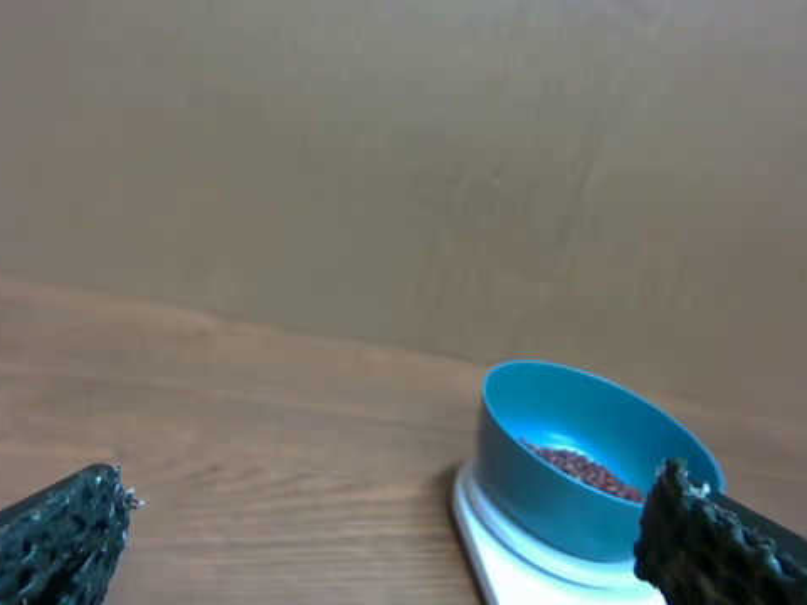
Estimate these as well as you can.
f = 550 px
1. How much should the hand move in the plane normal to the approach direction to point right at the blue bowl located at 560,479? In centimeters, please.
Right: 9.7 cm and down: 15.8 cm.
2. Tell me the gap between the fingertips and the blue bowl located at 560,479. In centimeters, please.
25.1 cm.
